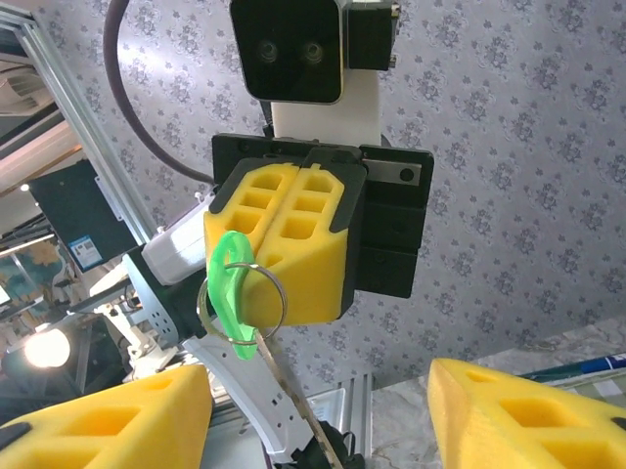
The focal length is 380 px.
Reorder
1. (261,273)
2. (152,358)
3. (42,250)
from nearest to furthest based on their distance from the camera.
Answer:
1. (261,273)
2. (152,358)
3. (42,250)

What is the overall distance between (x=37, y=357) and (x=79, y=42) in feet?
2.76

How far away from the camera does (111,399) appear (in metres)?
0.07

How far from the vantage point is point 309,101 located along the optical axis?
0.16 metres

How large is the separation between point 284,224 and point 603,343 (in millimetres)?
696

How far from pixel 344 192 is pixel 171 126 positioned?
2.246 feet

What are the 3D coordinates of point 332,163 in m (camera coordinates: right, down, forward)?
(0.007, -0.028, 0.152)

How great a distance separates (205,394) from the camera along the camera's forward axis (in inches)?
3.63

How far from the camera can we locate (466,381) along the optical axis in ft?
0.25

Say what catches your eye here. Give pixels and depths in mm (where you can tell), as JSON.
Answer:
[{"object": "keyring", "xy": [283, 296]}, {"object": "green key", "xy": [231, 308], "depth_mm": 106}]

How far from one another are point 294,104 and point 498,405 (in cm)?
14.6

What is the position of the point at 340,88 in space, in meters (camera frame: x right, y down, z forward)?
(0.011, -0.058, 0.151)

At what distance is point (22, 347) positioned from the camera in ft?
3.28

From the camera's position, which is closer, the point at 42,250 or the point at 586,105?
the point at 586,105

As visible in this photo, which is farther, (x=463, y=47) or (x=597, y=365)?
(x=463, y=47)

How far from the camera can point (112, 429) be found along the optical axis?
7.3cm

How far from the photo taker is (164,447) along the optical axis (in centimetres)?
6.9

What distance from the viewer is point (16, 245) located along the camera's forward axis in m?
3.52
